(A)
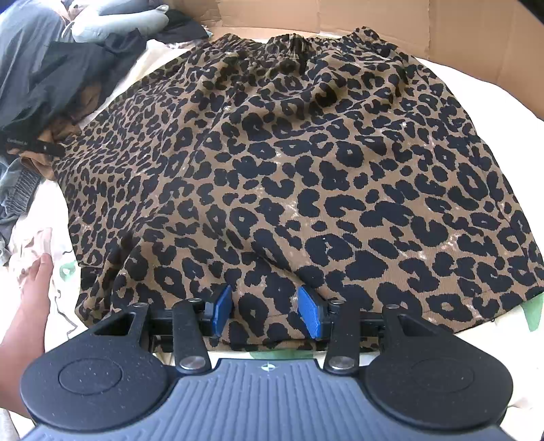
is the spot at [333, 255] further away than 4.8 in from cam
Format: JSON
{"answer": true}
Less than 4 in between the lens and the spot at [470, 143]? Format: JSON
{"answer": false}
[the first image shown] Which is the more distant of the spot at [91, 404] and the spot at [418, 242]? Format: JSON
{"answer": "spot at [418, 242]"}
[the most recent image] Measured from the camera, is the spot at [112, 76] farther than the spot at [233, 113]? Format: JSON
{"answer": true}
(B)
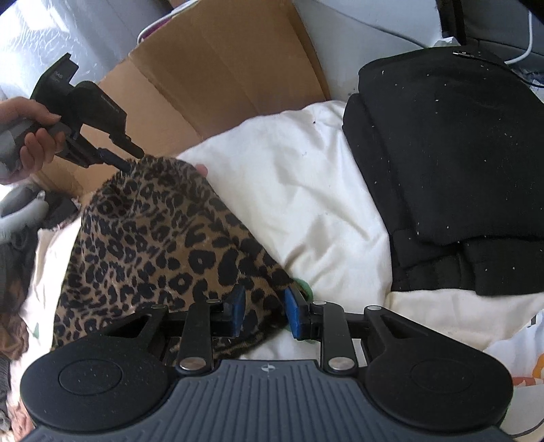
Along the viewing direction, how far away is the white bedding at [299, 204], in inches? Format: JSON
{"answer_in": 8.4}
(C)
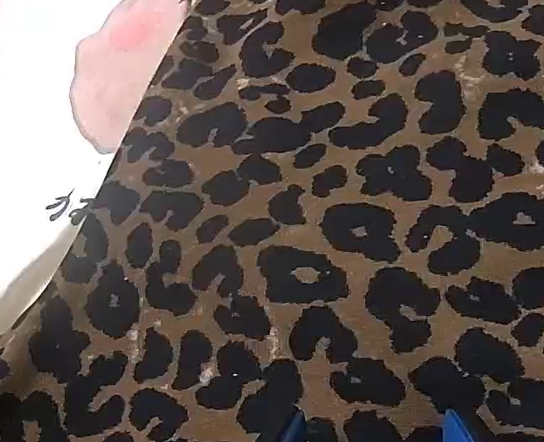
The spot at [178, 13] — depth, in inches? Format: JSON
{"answer_in": 14.3}
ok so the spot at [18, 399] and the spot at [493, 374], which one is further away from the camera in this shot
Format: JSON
{"answer": "spot at [18, 399]"}
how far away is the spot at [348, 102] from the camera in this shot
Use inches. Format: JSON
{"answer_in": 10.0}
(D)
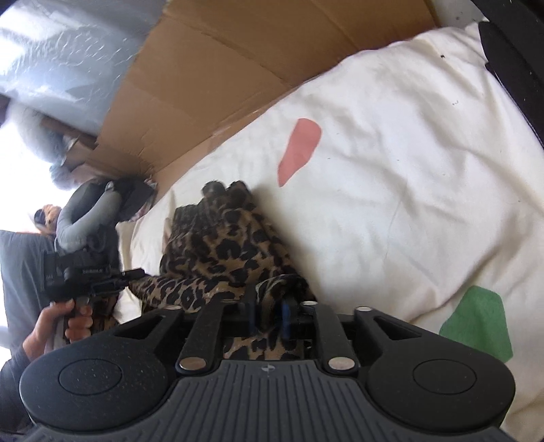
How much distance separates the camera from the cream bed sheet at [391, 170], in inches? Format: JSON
{"answer_in": 6.6}
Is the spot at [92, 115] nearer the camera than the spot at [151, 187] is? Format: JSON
{"answer": true}
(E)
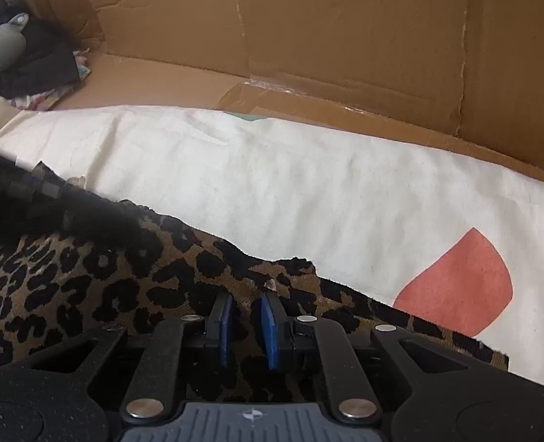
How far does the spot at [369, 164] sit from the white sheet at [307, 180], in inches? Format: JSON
{"answer_in": 1.6}
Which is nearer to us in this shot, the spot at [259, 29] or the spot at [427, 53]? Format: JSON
{"answer": "spot at [427, 53]"}
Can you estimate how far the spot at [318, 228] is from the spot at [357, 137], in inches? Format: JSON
{"answer_in": 3.1}
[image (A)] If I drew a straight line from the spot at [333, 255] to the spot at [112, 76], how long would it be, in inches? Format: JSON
{"answer_in": 25.2}
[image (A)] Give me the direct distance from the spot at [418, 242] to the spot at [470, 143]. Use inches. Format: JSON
{"answer_in": 5.3}
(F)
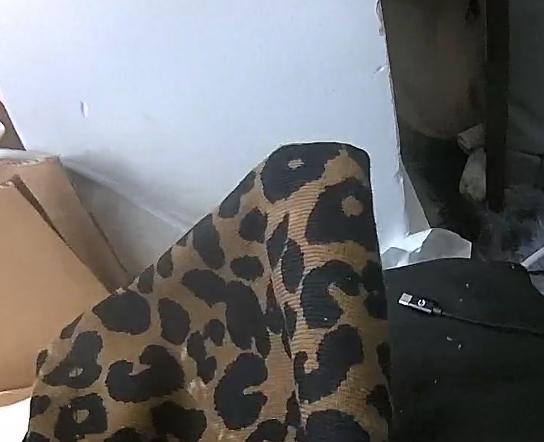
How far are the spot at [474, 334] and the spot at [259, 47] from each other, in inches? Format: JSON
{"answer_in": 8.5}
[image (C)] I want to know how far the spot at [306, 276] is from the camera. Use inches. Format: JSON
{"answer_in": 8.1}
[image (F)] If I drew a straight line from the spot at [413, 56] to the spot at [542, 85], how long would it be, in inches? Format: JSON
{"answer_in": 5.7}
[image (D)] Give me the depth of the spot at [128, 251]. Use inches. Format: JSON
{"answer_in": 20.9}
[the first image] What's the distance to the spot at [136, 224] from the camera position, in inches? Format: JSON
{"answer_in": 8.7}
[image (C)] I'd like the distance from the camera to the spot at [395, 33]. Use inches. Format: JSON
{"answer_in": 10.5}
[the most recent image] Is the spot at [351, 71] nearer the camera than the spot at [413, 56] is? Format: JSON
{"answer": true}
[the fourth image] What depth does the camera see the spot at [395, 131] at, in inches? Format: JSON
{"answer_in": 6.6}
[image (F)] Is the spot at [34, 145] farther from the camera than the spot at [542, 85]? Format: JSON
{"answer": false}
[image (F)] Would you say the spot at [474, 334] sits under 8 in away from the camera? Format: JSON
{"answer": false}
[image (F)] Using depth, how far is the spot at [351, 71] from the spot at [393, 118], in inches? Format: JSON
{"answer_in": 1.6}
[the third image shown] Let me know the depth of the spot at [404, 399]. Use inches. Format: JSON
{"answer_in": 6.8}
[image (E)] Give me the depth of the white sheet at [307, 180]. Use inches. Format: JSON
{"answer_in": 9.0}
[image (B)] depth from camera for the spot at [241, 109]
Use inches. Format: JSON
{"answer_in": 14.9}
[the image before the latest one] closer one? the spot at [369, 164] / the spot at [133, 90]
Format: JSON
{"answer": "spot at [369, 164]"}
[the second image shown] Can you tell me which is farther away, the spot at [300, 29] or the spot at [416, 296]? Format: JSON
{"answer": "spot at [300, 29]"}
